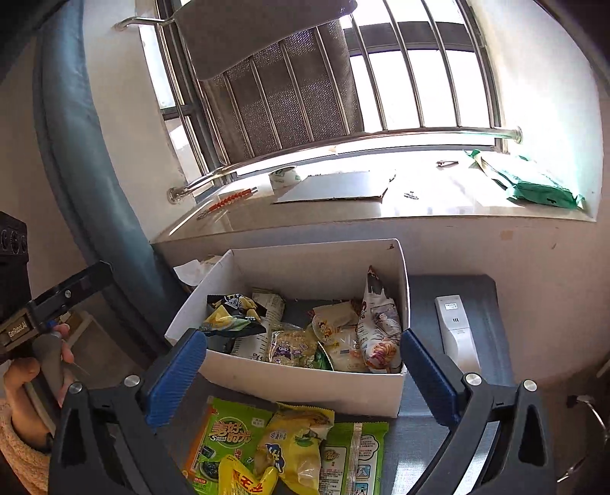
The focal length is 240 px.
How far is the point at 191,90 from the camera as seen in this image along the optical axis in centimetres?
77.7

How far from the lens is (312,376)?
0.18m

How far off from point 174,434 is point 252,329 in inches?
8.62

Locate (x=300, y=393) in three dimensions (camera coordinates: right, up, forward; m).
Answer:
(0.000, -0.135, 0.217)

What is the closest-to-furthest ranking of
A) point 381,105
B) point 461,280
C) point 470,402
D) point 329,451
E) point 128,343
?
point 470,402
point 329,451
point 461,280
point 381,105
point 128,343

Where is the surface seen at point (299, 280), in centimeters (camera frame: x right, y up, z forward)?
(-0.3, -2.9, 39.7)

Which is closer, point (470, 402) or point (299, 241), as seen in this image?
point (470, 402)

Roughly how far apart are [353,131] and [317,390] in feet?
2.49

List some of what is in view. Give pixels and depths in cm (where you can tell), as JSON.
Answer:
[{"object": "white remote", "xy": [456, 331], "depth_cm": 25.6}, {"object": "green bag", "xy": [533, 182]}, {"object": "white cardboard box", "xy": [298, 387], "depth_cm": 20.7}, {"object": "white pouch", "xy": [380, 327], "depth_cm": 26.9}]

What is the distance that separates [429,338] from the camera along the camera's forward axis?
28.8 centimetres

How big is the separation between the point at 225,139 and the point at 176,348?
0.97 meters

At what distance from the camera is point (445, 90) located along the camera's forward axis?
18.48 inches

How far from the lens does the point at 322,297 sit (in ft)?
1.32

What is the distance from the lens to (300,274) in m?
0.39

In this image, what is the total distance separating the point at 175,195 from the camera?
77.3 cm

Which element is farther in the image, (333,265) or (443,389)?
(333,265)

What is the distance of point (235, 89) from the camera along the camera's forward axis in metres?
0.69

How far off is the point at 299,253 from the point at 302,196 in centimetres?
23.6
